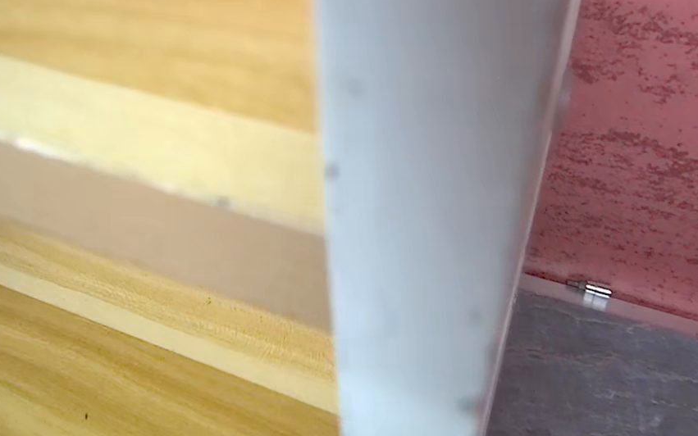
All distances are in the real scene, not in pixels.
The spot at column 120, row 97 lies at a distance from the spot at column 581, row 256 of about forty-eight centimetres.
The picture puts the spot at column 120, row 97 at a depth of seven centimetres.
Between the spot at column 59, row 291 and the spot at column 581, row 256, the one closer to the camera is the spot at column 59, row 291.
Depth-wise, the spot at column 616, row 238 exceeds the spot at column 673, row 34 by eleven centimetres.
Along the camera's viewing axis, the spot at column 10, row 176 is seven centimetres out.
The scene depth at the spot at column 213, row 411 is twenty-four centimetres.
